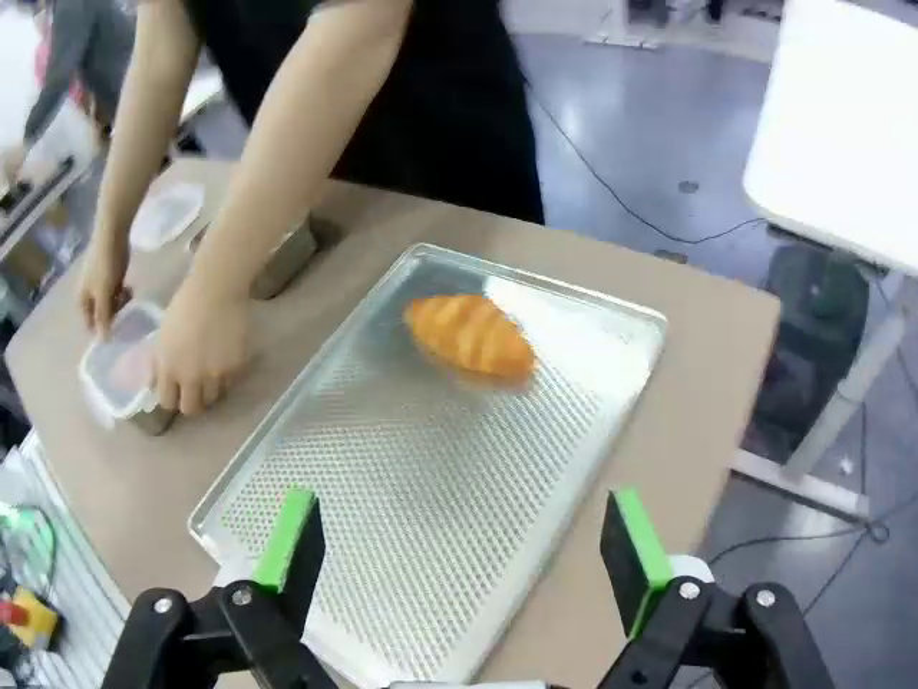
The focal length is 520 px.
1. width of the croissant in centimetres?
About 6.9 cm, judging by the image.
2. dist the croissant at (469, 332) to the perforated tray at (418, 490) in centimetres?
It's about 14.4 cm.
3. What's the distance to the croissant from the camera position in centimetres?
It's 45.6 cm away.
